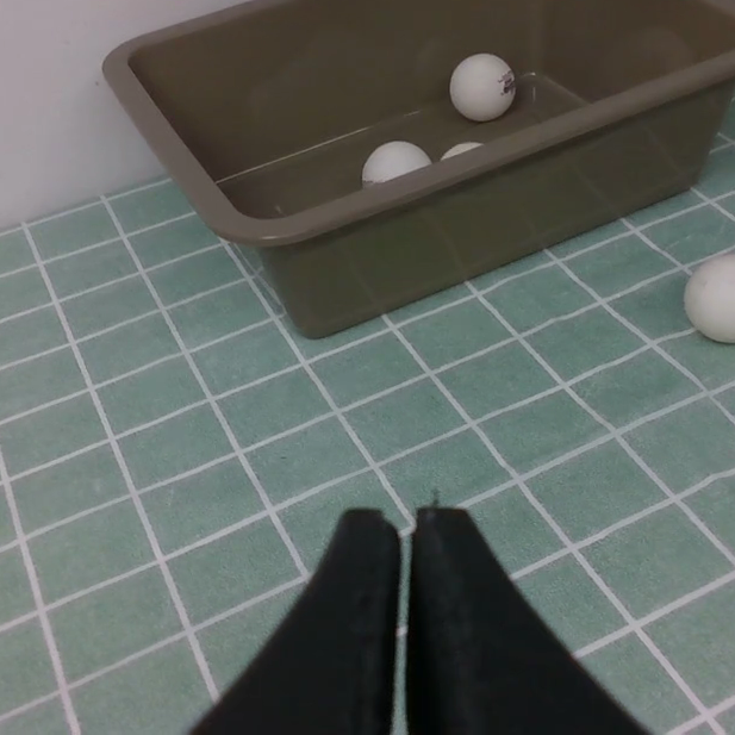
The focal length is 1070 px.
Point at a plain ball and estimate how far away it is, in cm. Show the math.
Pixel: (388, 155)
Opposite edges: (362, 169), (421, 150)
Apparent size = sqrt((421 - 362)^2 + (169 - 150)^2) = 62 px
True size ≈ 3.4 cm
Depth = focal length * true size / apparent size = 1070 * 3.4 / 62 = 58.7 cm
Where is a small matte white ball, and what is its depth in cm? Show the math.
Pixel: (733, 286)
Opposite edges: (731, 254), (731, 342)
Apparent size = 342 - 254 = 88 px
True size ≈ 4.0 cm
Depth = focal length * true size / apparent size = 1070 * 4.0 / 88 = 48.6 cm
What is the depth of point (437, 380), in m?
0.502
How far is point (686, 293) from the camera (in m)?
0.495
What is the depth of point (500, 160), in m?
0.478
